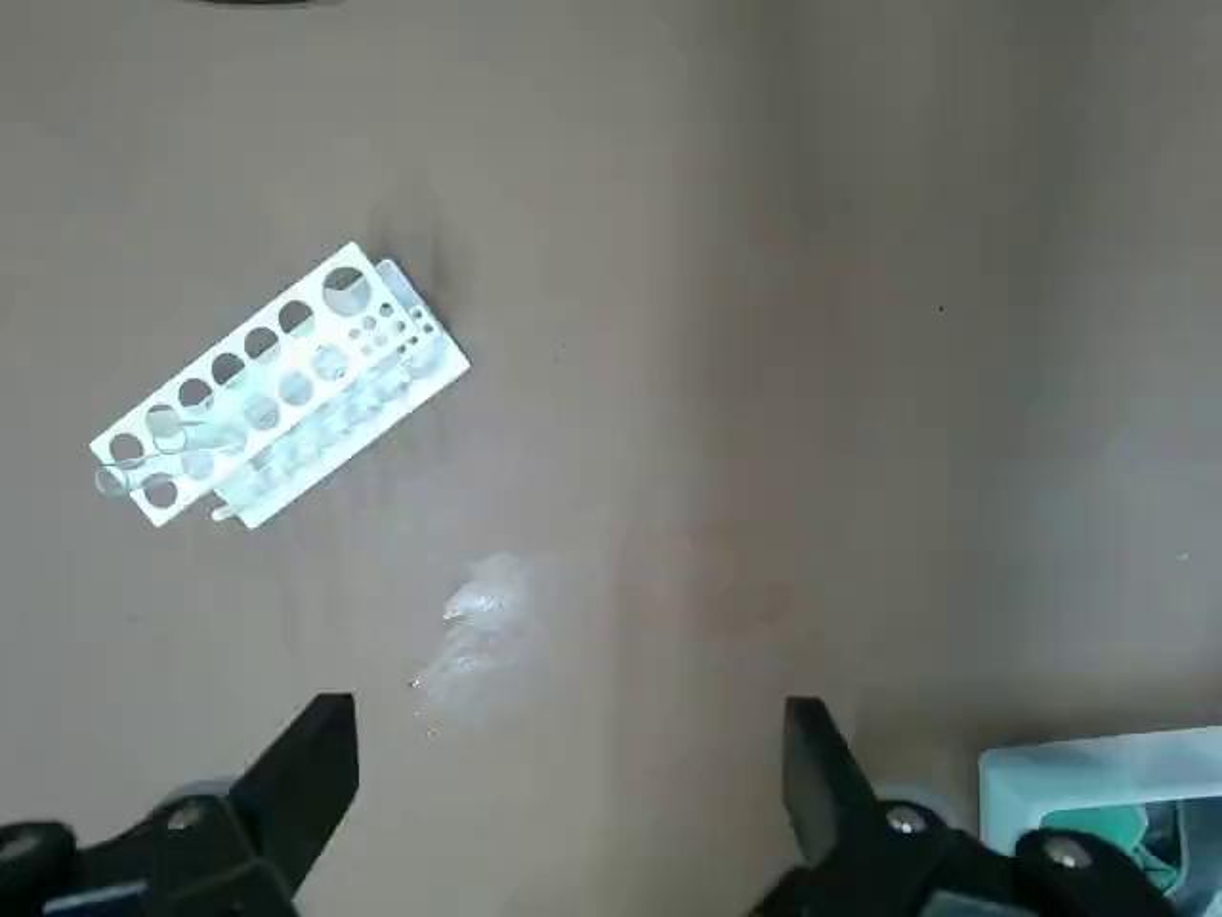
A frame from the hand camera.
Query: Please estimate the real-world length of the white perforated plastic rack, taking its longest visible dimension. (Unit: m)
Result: approx. 0.238 meters
